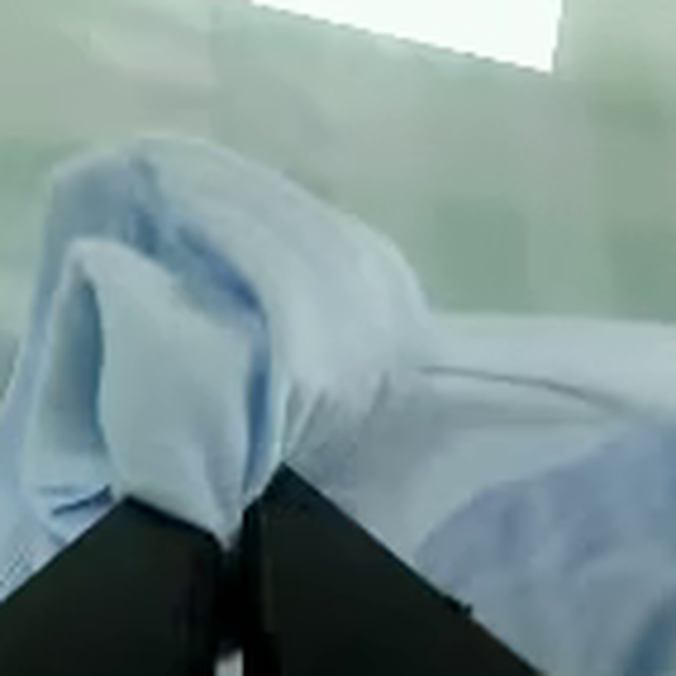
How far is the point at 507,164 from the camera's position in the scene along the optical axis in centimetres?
39.9

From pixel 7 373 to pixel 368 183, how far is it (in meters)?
0.135

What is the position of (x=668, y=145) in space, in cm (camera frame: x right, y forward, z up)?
(12.6, 44.8, 7.4)

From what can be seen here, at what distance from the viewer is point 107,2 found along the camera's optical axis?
0.328 meters

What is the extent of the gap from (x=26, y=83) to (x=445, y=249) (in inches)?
5.65

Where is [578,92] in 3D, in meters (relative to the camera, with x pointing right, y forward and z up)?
(0.088, 0.428, 0.091)

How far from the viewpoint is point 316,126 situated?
358 mm

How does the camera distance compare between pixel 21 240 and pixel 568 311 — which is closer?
pixel 21 240

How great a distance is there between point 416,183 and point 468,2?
8.0cm

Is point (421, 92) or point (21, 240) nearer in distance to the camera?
point (21, 240)

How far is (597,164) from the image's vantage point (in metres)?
0.424

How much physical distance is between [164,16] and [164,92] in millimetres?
25

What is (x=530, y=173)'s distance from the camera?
1.326ft

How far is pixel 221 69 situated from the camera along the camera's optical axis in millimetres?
344

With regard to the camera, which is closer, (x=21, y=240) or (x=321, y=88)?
(x=21, y=240)

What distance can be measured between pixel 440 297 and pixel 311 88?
0.078m

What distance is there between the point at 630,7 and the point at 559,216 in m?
0.107

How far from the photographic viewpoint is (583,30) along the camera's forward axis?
438mm

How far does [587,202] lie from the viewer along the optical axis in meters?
0.416

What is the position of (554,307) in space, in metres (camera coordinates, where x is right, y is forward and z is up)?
(0.073, 0.395, 0.011)

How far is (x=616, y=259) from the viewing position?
417 mm
